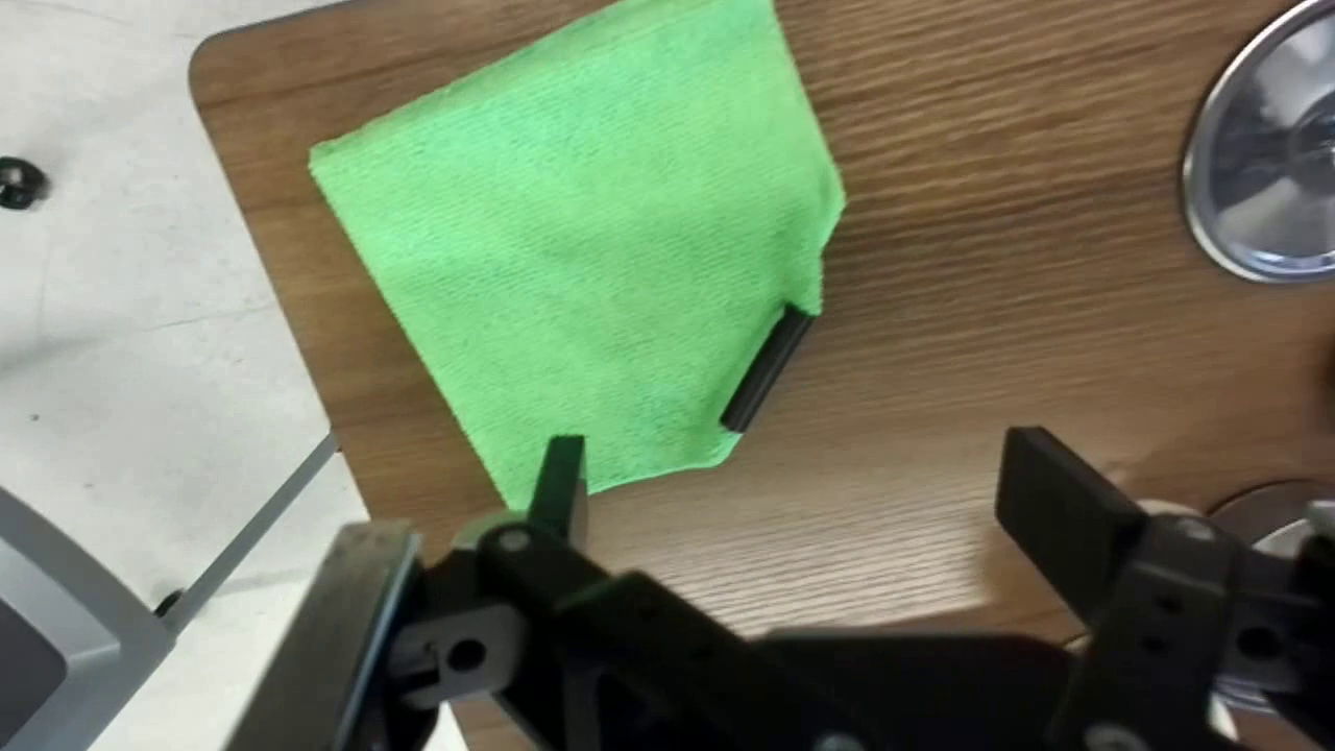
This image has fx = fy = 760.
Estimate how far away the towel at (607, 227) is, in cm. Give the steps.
Physical span ~ 16.3 cm
Endpoints: (522, 49), (719, 462)
Apparent span = sqrt((719 - 522)**2 + (462 - 49)**2) = 458 px
Depth = focal length * physical span / apparent span = 760 * 16.3 / 458 = 27.0 cm
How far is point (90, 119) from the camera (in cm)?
94.0
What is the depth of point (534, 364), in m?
0.283
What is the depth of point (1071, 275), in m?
0.276
